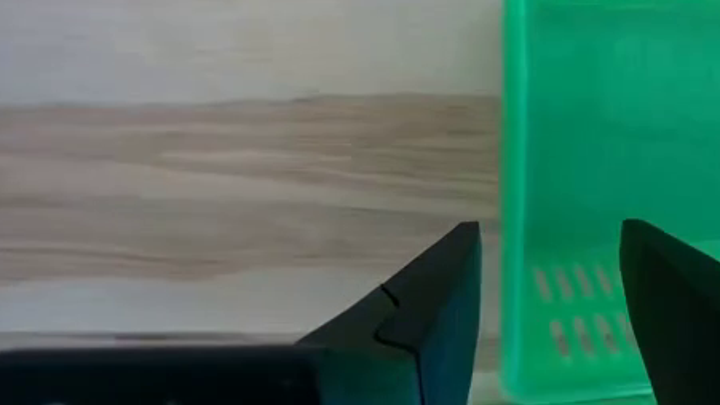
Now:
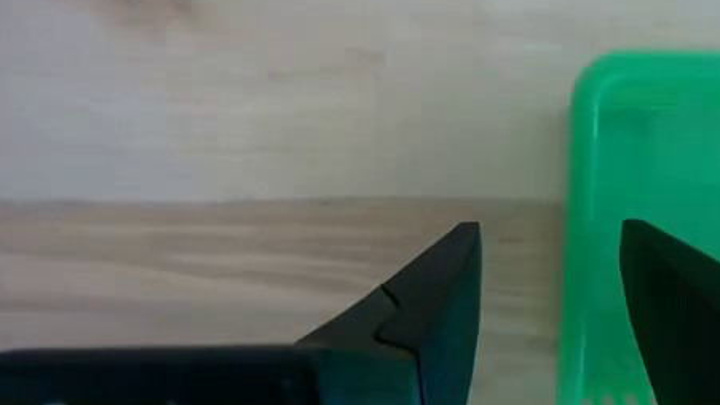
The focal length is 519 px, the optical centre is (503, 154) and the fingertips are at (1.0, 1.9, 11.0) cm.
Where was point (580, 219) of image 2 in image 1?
[514, 111]
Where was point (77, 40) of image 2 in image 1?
out of view
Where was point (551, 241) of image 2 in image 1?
[496, 132]
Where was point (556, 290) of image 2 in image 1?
[498, 177]
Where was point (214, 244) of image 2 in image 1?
[204, 142]
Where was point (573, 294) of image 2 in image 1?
[515, 176]
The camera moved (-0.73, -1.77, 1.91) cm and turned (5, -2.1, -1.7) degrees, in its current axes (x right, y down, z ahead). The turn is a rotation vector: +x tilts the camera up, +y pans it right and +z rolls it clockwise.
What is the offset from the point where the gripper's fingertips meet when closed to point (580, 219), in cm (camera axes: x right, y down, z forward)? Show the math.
In image 1: (514, 111)
Lens distortion: small
Corrected for the turn = (514, 111) rotated by (-5, 2.1, 1.7) degrees = (534, 157)
Shift in y = 157 - 219 = -62 px
Pixels from centre = 157 - 154 = 3 px
Depth = (focal length * move down - pixels from centre * move ahead) / shift = (519 * (-1.77) - 3 * 1.91) / (-62) = (-918.63 - 5.73) / (-62) = -924.36 / (-62) = 14.9 cm
Right of the camera = (x - centre x) * depth / focal length = (580 - 503) * 14.9 / 519 = 2.2 cm
Down from the camera = (y - centre y) * depth / focal length = (219 - 154) * 14.9 / 519 = 1.9 cm
From the fingertips = (right, down, depth) - fingertips = (2.2, 1.9, 14.9) - (1.0, 1.9, 11.0) = (1.2, 0.0, 3.9) cm
Is that point where the fingertips would close? no
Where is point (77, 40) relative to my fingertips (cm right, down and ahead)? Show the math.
In image 1: out of view, so can't triangulate
Estimated depth ≈ 12.9 cm
Right of the camera = (x - centre x) * depth / focal length = (77 - 503) * 12.9 / 519 = -10.6 cm
Down from the camera = (y - centre y) * depth / focal length = (40 - 154) * 12.9 / 519 = -2.8 cm
From the fingertips = (right, down, depth) - fingertips = (-10.6, -2.8, 12.9) - (1.0, 1.9, 11.0) = (-11.6, -4.7, 1.9) cm
Is that point where the fingertips would close? no
